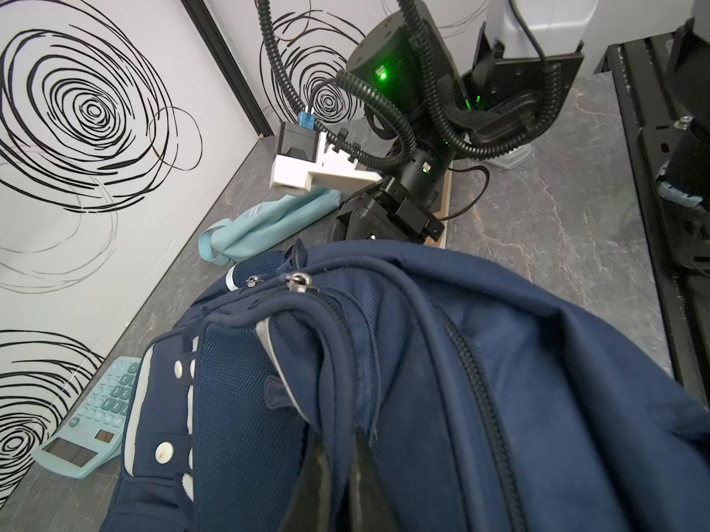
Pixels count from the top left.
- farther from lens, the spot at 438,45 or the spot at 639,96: the spot at 639,96
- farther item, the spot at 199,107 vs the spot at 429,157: the spot at 199,107
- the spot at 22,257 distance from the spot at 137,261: 15.7cm
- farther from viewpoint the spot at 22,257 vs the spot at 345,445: the spot at 22,257
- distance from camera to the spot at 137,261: 55.9cm
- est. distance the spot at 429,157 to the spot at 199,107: 62.5cm
